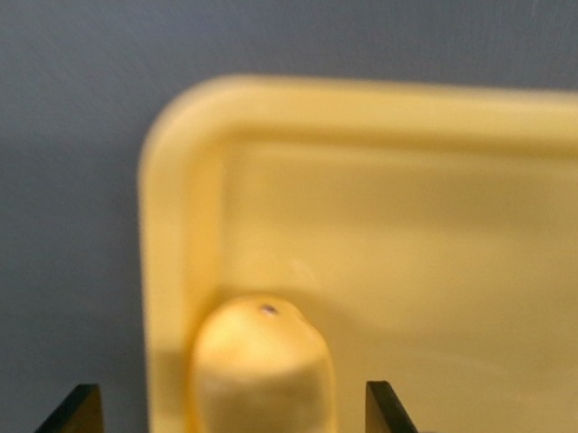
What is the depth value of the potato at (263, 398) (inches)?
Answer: That's 6.2 inches.
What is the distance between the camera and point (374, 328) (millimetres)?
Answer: I'd say 201 millimetres.
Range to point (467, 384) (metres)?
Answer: Depth: 0.209 metres.
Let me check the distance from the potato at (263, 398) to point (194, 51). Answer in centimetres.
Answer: Roughly 13.1 centimetres.
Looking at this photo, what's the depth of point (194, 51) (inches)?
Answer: Its depth is about 6.9 inches.
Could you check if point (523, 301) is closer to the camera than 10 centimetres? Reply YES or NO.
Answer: NO
